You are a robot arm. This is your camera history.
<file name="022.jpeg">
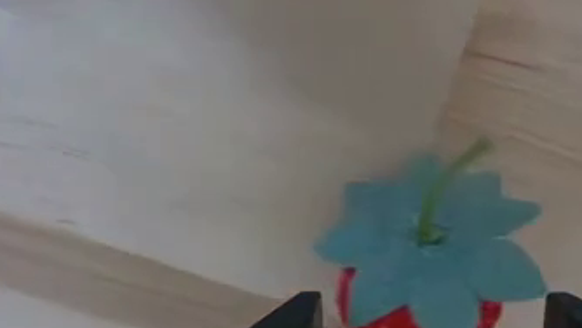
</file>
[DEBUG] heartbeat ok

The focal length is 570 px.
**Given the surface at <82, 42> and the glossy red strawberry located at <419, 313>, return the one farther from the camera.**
The surface at <82, 42>

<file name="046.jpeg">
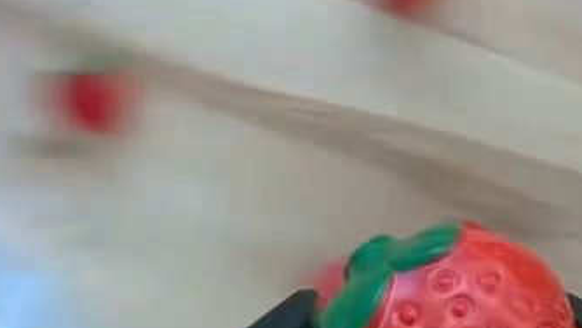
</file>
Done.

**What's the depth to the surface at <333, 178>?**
8.2 in

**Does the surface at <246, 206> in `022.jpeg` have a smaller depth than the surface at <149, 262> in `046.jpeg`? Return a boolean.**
True

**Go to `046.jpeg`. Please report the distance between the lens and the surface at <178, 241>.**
8.6 in

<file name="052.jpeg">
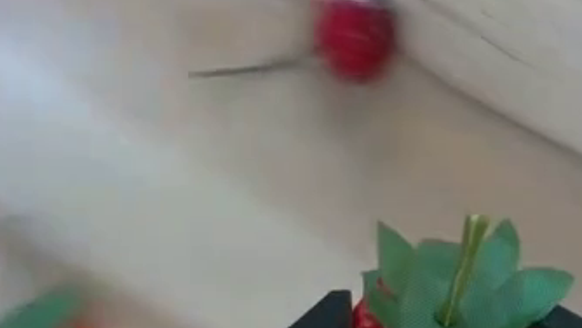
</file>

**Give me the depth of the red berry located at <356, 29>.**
5.3 in

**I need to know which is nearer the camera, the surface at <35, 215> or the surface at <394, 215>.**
The surface at <394, 215>

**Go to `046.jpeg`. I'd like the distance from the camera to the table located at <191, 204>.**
8.6 in

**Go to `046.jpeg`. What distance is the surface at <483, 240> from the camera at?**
3.2 in

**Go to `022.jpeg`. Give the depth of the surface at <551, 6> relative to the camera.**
4.2 in

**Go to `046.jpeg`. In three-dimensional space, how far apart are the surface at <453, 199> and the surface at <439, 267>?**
5.0 in

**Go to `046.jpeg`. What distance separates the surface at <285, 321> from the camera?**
3.5 in

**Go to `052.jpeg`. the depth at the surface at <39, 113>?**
7.1 in

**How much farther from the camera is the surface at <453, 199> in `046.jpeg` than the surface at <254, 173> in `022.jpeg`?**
2.8 in

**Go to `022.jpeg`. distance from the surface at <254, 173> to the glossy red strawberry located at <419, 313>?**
1.8 in

